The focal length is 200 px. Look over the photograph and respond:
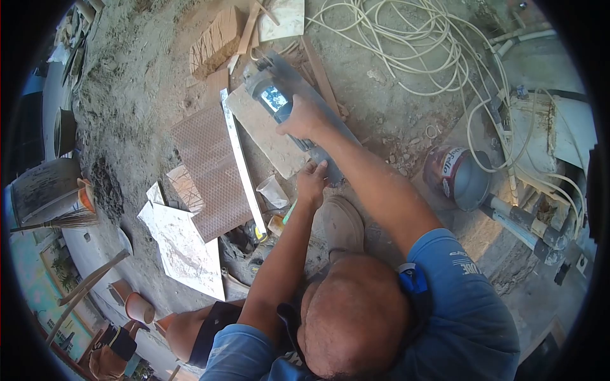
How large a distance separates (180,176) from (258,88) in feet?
1.378

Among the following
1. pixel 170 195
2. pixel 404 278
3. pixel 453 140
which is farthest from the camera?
pixel 170 195

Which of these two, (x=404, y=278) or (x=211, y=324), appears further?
(x=211, y=324)

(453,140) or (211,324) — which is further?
(453,140)

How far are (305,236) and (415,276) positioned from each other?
0.829 feet

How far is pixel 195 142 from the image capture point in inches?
21.00

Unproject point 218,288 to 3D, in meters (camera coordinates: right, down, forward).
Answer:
(-0.370, 0.403, 0.710)

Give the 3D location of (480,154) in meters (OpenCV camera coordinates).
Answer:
(0.405, -0.091, 0.307)

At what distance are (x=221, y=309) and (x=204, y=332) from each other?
0.250 ft

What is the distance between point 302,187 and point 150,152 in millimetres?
766

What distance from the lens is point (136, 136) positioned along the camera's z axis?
67.9 centimetres

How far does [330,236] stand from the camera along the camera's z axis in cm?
54.2

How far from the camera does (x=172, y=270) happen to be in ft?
2.512

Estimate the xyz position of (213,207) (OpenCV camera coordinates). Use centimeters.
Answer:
(-29.2, 4.2, 57.5)

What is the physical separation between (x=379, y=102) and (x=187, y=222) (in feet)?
2.614

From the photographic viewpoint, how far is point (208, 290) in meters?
0.739

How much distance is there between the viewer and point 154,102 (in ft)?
1.961

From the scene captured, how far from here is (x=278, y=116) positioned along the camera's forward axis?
0.389 meters

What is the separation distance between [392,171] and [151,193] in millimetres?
952

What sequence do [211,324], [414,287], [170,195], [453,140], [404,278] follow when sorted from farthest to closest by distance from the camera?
[170,195]
[453,140]
[211,324]
[404,278]
[414,287]

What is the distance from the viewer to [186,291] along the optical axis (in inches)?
31.85

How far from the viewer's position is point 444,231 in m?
0.213
